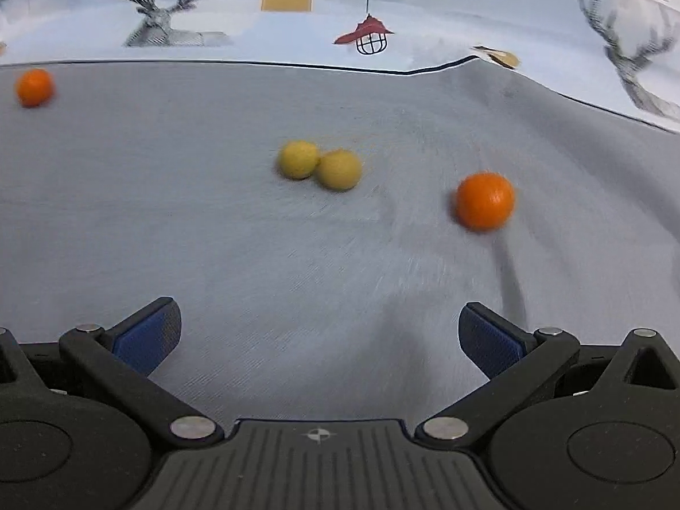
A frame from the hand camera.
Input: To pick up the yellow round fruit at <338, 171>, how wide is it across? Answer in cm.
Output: 2.7 cm
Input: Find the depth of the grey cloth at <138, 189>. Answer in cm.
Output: 25.1 cm
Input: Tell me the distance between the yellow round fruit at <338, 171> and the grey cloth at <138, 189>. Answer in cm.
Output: 12.5 cm
